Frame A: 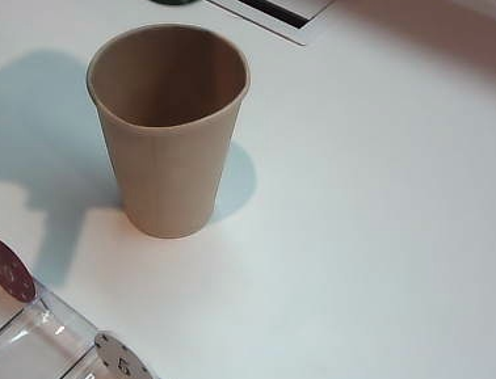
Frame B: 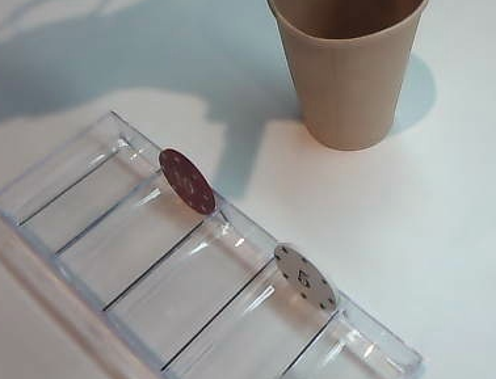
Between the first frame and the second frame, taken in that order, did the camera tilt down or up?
Down.
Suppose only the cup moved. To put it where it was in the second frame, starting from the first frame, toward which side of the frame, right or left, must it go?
Right.
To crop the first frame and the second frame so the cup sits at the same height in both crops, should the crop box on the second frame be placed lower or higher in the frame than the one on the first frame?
Higher.
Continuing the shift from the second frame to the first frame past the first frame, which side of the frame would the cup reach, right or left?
Left.
